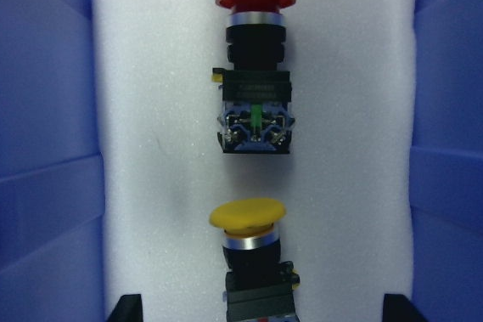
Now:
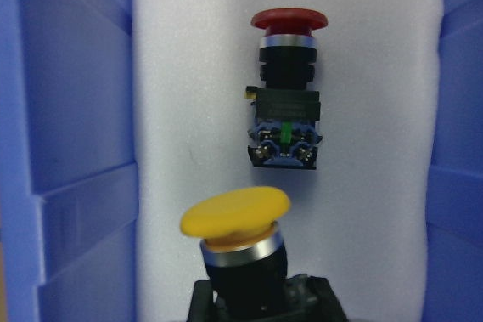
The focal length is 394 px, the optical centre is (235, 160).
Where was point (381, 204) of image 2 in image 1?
[362, 189]
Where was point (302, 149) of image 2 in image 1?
[274, 133]
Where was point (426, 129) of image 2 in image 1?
[405, 109]
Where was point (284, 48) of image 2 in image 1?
[251, 27]
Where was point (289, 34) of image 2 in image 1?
[256, 11]
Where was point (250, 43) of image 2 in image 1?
[218, 24]
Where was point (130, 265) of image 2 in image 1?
[97, 264]
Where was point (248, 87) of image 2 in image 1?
[214, 69]
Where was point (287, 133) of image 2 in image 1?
[257, 117]
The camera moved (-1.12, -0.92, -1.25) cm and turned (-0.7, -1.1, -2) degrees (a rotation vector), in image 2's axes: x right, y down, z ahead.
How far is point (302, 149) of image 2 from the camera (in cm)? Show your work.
Match in image 1: (274, 133)
Lens distortion: small
Corrected for the turn = (274, 133) rotated by (0.7, 1.1, 2) degrees = (283, 130)
Shift in x = 283 − 302 = -19 px
Pixels from centre = 283 − 235 = 48 px
Depth = (focal length × move right − pixels from centre × move ahead) ÷ shift = (394 × (-1.12) − 48 × (-1.25)) ÷ (-19) = (-441.28 − (-60)) ÷ (-19) = -381.28 ÷ (-19) = 20.1 cm
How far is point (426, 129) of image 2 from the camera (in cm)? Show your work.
Match in image 1: (405, 109)
Lens distortion: small
Corrected for the turn = (405, 109) rotated by (0.7, 1.1, 2) degrees = (416, 110)
Shift in y = 110 − 129 = -19 px
Pixels from centre = 110 − 160 = -50 px
Depth = (focal length × move down − pixels from centre × move ahead) ÷ shift = (394 × (-0.92) − (-50) × (-1.25)) ÷ (-19) = (-362.48 − 62.5) ÷ (-19) = -424.98 ÷ (-19) = 22.4 cm
